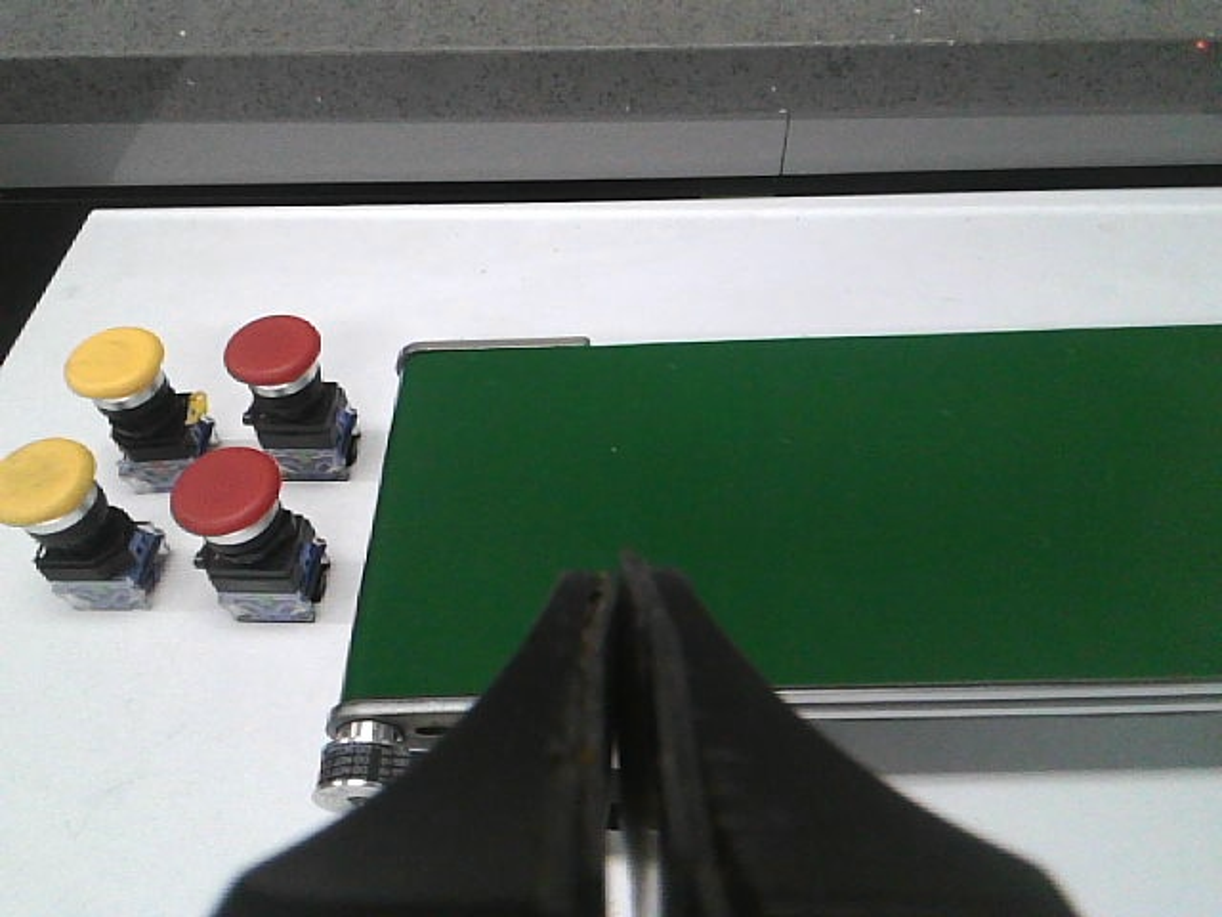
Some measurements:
[request] If motion from the red button cap at (x=273, y=352)'s position to the yellow button at (x=48, y=472)'s position continued one more equal step, would it end up to the left or right of the yellow button at (x=48, y=472)?
[reply] Left
[request] Which side of the yellow button at (x=48, y=472), left or right from the camera's view, can a gripper come in from sideways with no risk of bumping the red button cap at (x=273, y=352)?
[reply] Left
